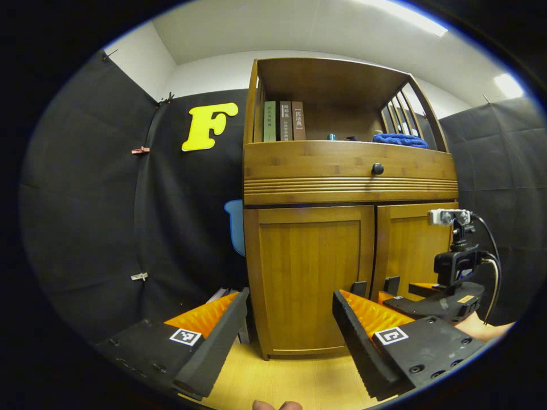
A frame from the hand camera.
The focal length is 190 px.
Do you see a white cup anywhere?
Nope
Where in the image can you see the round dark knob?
377,168
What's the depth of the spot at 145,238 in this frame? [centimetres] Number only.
74.7
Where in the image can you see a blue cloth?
400,140
